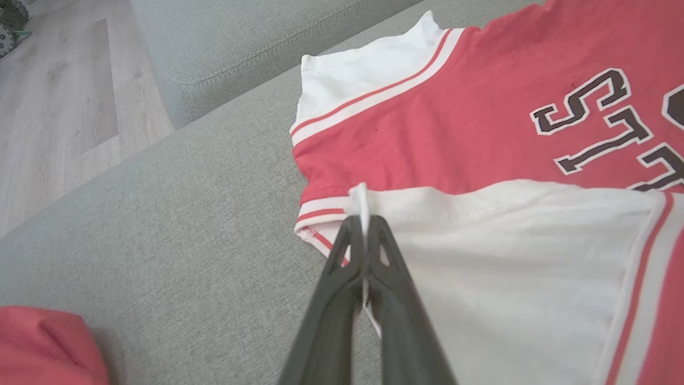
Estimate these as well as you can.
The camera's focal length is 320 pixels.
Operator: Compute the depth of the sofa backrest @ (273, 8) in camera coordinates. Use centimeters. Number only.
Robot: 46.2
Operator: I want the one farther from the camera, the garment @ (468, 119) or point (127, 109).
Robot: point (127, 109)
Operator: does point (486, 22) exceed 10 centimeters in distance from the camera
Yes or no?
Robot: Yes
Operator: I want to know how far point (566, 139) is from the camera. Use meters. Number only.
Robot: 0.180
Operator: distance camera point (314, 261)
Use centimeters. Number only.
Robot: 18.2
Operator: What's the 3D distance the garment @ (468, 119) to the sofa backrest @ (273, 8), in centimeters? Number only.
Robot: 38.0
